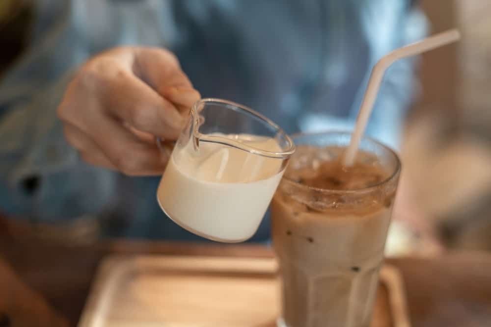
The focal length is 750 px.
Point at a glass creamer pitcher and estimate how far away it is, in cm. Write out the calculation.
Position in the image: (224, 171)
Endpoints: (196, 234), (250, 109)
Span in the image = sqrt((250 - 196)^2 + (234 - 109)^2) = 136 px
Actual span ≈ 7.6 cm
Depth = focal length * actual span / span in the image = 750 * 7.6 / 136 = 41.9 cm
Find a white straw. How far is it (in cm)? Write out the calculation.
Position in the image: (378, 79)
Endpoints: (342, 163), (453, 29)
Span in the image = sqrt((453 - 342)^2 + (163 - 29)^2) = 174 px
Actual span ≈ 9.9 cm
Depth = focal length * actual span / span in the image = 750 * 9.9 / 174 = 42.7 cm
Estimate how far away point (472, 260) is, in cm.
58.1
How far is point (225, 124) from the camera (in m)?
0.460
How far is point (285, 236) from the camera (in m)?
0.469
